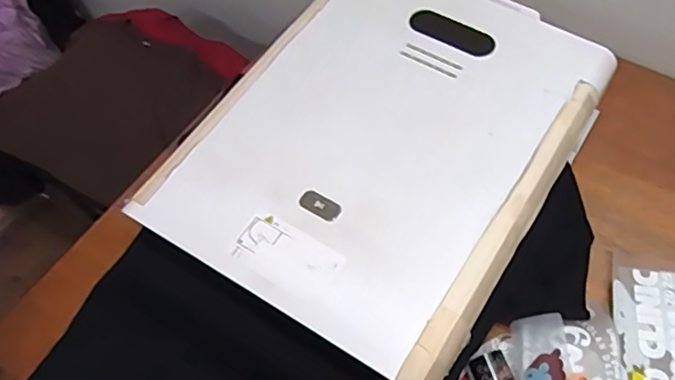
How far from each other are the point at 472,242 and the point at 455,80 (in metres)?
0.22

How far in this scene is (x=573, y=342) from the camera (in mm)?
651

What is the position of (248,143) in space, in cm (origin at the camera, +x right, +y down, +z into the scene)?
(-10.3, -5.5, 70.3)

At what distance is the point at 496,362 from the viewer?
650mm

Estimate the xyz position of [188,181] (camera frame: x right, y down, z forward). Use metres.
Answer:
(-0.171, -0.009, 0.697)

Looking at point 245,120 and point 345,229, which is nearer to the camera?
point 345,229

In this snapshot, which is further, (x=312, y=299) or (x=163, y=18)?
(x=163, y=18)

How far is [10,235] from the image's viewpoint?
1841 mm

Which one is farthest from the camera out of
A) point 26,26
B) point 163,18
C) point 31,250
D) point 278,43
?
point 26,26

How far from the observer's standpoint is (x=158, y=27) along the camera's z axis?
1329 mm

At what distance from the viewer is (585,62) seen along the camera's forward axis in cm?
71.3

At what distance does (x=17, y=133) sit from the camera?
4.484 ft

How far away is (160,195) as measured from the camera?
27.53 inches

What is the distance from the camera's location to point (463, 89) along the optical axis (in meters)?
0.72

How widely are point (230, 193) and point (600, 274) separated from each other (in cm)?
48.9

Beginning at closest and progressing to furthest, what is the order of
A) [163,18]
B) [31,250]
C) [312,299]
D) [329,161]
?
[312,299] < [329,161] < [163,18] < [31,250]

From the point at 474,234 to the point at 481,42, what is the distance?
281mm

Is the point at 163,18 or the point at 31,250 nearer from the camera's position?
the point at 163,18

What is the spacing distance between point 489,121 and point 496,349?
27.5 cm

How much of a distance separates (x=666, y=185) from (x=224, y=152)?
0.63 m

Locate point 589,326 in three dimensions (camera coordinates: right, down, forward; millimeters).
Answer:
(302, 164, 662)

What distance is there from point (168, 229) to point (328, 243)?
18.2 cm

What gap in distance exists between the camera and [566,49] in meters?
0.73
